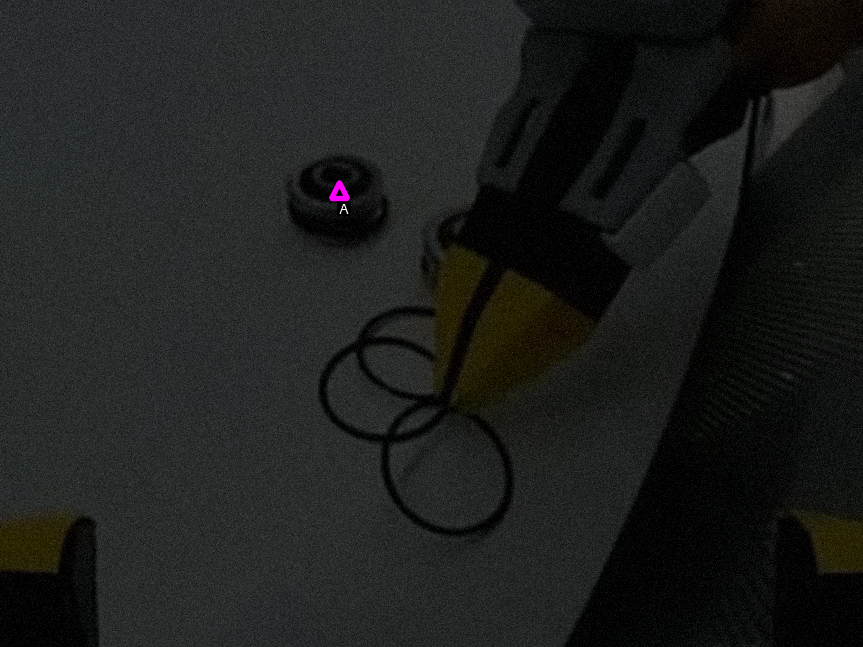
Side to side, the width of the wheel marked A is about 4.1 centimetres.
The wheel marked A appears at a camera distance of 26.4 centimetres.
